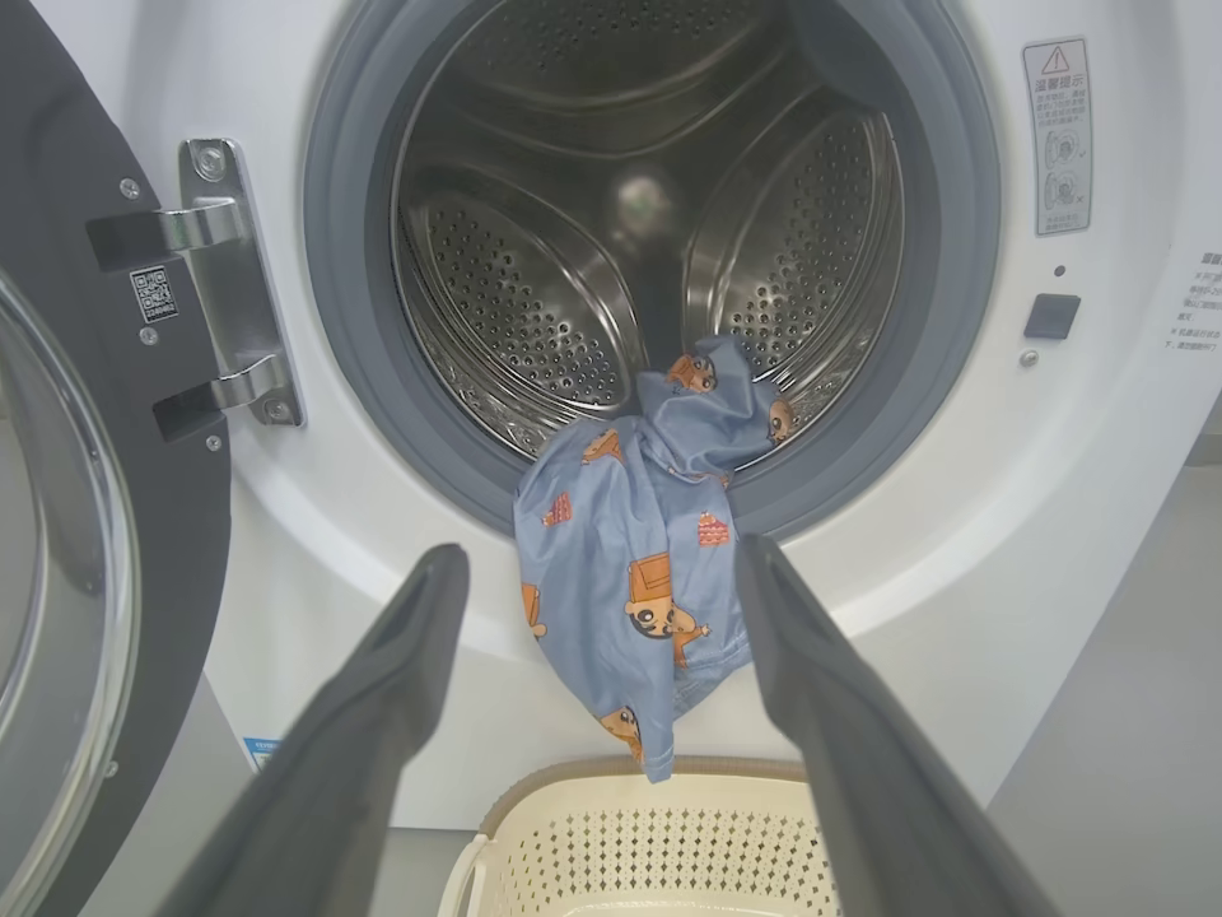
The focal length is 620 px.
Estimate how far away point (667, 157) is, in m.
0.600
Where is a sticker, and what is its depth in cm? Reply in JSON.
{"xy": [1057, 59], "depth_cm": 25.5}
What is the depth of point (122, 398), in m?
0.245
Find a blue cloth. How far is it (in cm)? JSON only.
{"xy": [626, 530], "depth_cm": 37.4}
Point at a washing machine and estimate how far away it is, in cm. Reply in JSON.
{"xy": [247, 252], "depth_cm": 29.5}
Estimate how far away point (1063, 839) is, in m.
0.544
